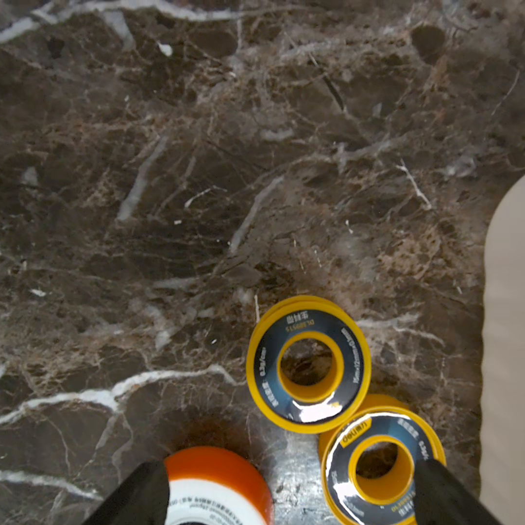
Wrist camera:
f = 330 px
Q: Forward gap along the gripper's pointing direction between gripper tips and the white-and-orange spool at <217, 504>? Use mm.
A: 23 millimeters
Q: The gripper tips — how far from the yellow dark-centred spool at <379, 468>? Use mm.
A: 89 millimeters
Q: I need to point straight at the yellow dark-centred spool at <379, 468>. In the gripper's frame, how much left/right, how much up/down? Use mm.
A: right: 46 millimeters, then down: 61 millimeters
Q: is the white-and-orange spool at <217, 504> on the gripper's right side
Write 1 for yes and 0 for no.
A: 0
